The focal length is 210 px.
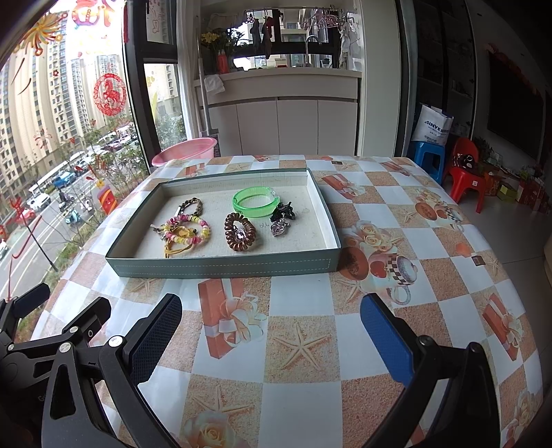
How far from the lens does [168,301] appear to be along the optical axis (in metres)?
0.095

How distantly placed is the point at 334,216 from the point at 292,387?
239mm

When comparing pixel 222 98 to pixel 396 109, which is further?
pixel 222 98

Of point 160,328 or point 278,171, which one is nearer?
point 160,328

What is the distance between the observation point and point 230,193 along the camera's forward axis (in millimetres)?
375

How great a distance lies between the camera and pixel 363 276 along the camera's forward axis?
21.9cm

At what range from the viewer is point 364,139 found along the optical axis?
1254 millimetres

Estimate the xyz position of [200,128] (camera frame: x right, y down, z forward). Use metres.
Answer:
(-0.539, -0.822, 1.419)

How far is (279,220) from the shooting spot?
29.1cm

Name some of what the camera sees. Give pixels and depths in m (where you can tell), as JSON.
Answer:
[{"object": "pink-yellow bead bracelet", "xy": [188, 228]}, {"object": "white cabinet", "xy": [279, 123], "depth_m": 1.377}, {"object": "brown coil hair tie", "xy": [239, 231]}, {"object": "brown bead bracelet", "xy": [191, 204]}, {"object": "pink basin", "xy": [184, 150], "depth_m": 1.197}, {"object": "small silver clip", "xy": [278, 228], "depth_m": 0.278}]

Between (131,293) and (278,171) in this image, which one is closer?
(131,293)

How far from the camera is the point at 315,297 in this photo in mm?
206

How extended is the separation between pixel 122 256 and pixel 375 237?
356mm

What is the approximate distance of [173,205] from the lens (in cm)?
36.0

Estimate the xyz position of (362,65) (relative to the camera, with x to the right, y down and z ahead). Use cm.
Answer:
(60.1, -111.2, 95.2)

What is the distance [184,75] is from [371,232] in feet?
5.248

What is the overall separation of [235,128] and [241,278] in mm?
1473

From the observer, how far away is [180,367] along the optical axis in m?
0.153
